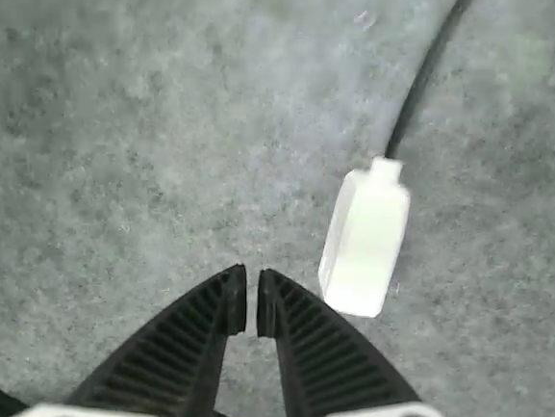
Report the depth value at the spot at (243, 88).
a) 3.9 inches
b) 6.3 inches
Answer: b
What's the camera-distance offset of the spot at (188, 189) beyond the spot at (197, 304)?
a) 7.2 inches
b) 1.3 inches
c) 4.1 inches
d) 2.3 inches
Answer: d
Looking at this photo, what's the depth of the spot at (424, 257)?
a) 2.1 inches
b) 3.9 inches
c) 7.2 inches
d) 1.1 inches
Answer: c
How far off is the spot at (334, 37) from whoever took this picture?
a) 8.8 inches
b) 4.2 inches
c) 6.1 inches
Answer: c
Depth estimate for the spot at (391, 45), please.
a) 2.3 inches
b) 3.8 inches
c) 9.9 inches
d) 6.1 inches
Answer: d
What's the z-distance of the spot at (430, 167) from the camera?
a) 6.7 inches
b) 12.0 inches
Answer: a
